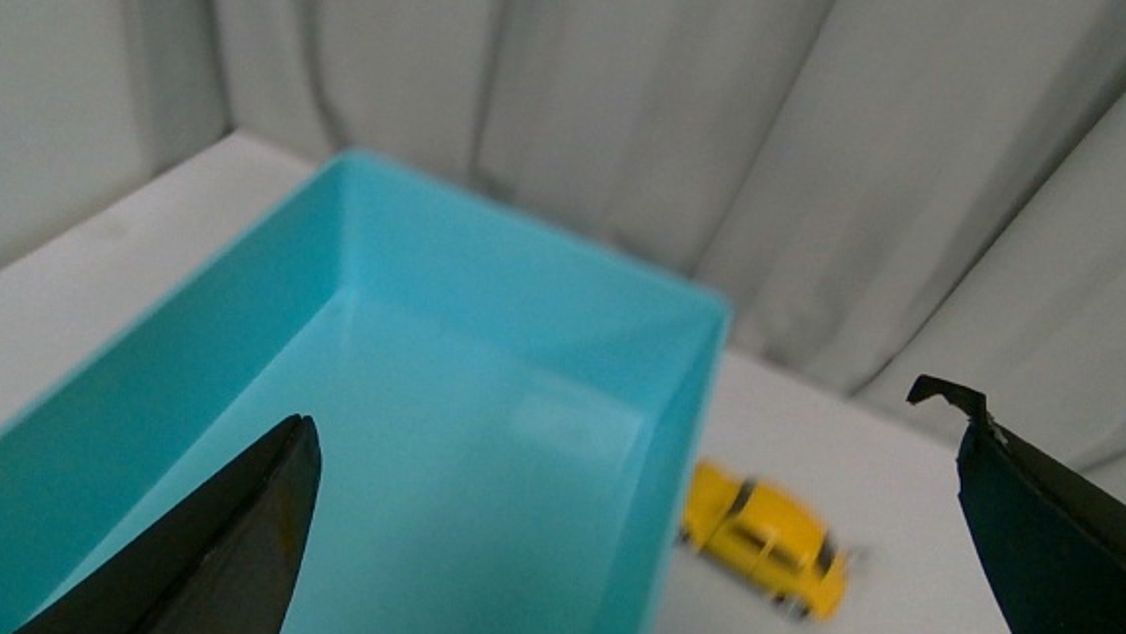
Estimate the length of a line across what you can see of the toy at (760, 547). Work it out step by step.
True size ≈ 4.9 cm
Edge pixels: (742, 577), (792, 497)
Size in pixels = sqrt((792 - 742)^2 + (577 - 497)^2) = 94 px
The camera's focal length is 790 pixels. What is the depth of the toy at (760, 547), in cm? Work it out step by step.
Distance = focal length * true size / size in pixels = 790 * 4.9 / 94 = 41.2 cm
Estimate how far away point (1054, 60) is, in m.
0.36
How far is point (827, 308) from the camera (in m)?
0.50
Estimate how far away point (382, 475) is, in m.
0.42
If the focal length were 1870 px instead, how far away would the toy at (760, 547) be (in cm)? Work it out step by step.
Distance = focal length * true size / size in pixels = 1870 * 4.9 / 94 = 97.5 cm
